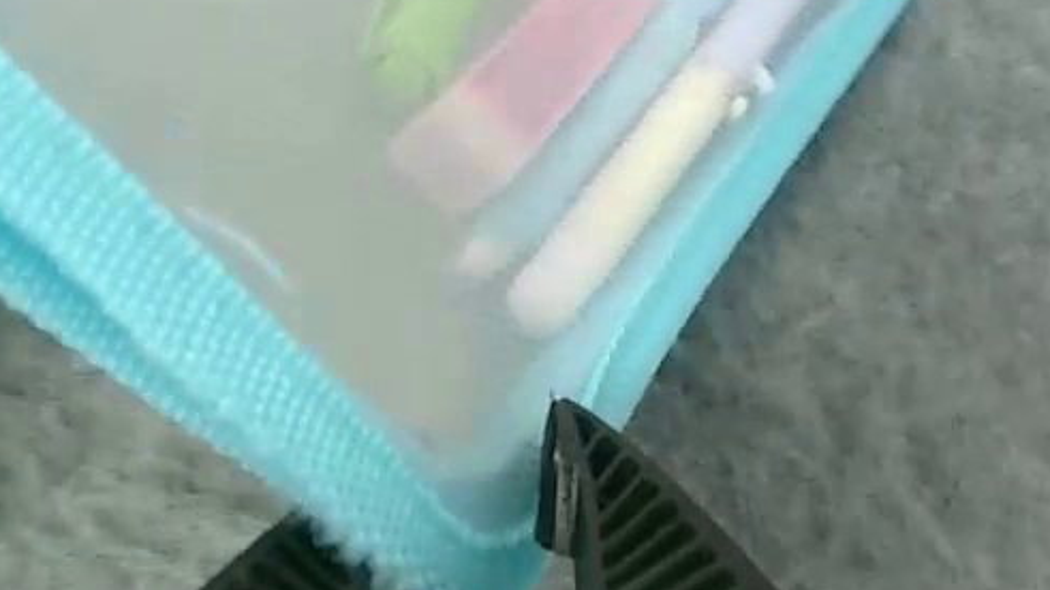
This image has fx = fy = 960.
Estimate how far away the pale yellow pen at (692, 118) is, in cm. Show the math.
True span ≈ 1.3 cm
Edge pixels: (661, 94), (712, 134)
Apparent span = √((712 - 661)² + (134 - 94)²) = 65 px
Distance from the camera = focal length × true span / apparent span = 960 × 1.3 / 65 = 19.2 cm
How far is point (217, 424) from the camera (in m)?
0.108
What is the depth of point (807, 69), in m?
0.201
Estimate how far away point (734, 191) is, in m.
0.191
